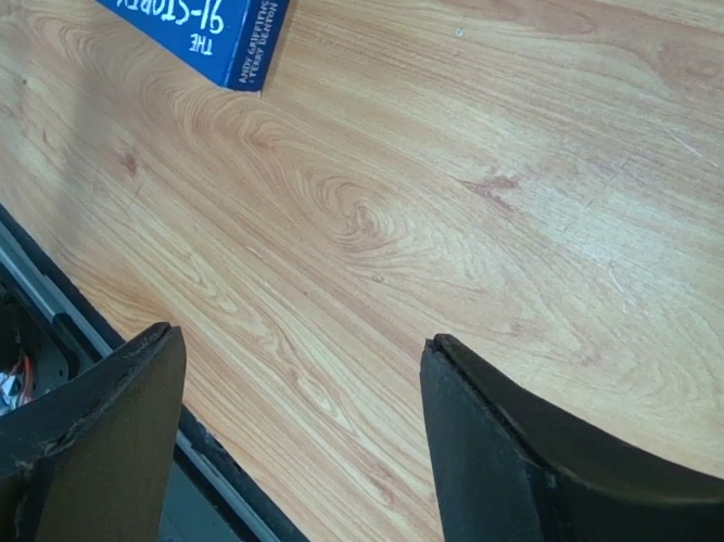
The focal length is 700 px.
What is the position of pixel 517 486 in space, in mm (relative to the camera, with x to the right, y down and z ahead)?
(18, 25, 84)

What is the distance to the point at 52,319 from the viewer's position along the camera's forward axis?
528mm

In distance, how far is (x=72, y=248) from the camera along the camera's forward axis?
0.51m

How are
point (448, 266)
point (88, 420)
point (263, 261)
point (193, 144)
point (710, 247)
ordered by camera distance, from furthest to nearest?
point (193, 144) > point (263, 261) > point (448, 266) > point (710, 247) > point (88, 420)

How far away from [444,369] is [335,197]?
7.85 inches

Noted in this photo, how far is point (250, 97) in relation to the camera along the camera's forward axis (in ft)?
1.15

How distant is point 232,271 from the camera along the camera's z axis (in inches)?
14.74

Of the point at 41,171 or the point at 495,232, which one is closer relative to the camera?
the point at 495,232

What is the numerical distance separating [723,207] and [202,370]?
0.936 ft

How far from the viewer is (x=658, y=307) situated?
0.23 meters

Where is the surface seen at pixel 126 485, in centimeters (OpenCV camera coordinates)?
(-3.7, 3.3, 10.7)

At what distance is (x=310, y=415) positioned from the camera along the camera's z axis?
1.125 ft

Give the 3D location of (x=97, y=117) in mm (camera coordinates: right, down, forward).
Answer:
(-180, -105, 460)

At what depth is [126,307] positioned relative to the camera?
1.501ft

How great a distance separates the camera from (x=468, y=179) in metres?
0.27

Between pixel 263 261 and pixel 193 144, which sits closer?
pixel 263 261

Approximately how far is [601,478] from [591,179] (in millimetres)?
180

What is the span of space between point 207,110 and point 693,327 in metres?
0.26

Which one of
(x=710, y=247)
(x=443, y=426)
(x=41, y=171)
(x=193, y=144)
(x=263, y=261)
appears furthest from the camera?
(x=41, y=171)

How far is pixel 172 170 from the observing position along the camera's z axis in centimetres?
40.5

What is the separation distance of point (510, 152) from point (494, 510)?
0.597 feet

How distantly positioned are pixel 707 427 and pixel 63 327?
44.6 centimetres

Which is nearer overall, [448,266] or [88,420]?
[88,420]
